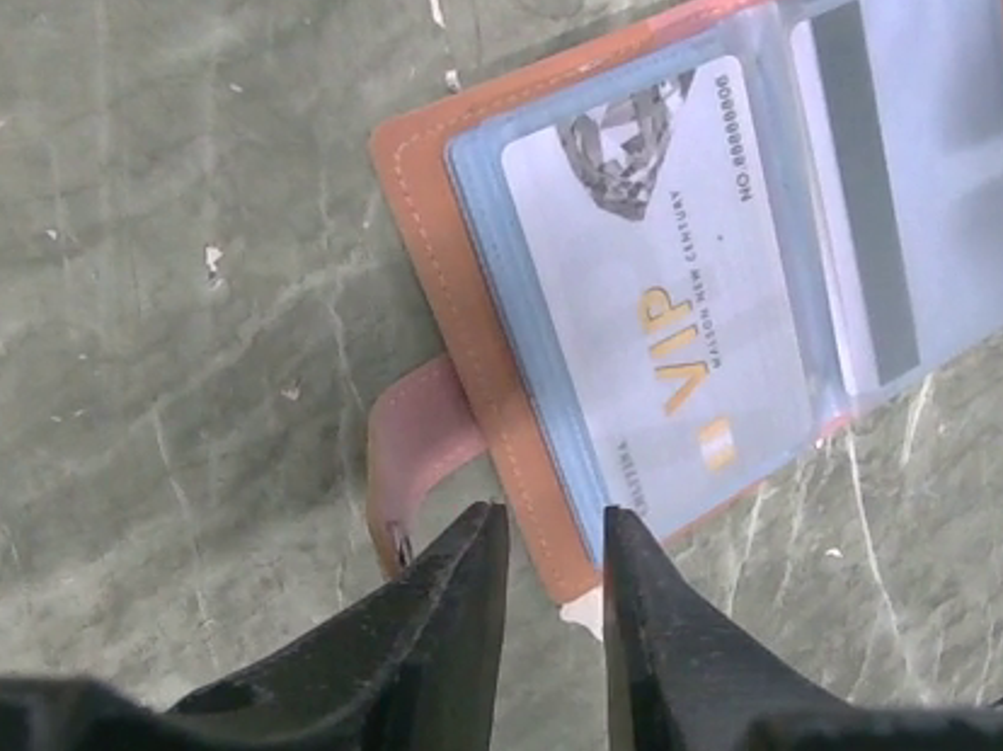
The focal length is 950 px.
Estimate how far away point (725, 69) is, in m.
0.186
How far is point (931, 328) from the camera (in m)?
0.233
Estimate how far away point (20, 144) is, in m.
0.136
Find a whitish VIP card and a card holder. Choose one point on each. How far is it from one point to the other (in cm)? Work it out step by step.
Whitish VIP card: pixel (645, 207), depth ≈ 18.4 cm
Card holder: pixel (715, 226), depth ≈ 19.2 cm
Gap across the image ≈ 1.5 cm
Depth gap = 19.2 - 18.4 = 0.8 cm
Total distance = √(gap across the image² + depth gap²) = √(1.5² + 0.8²) = 1.7 cm
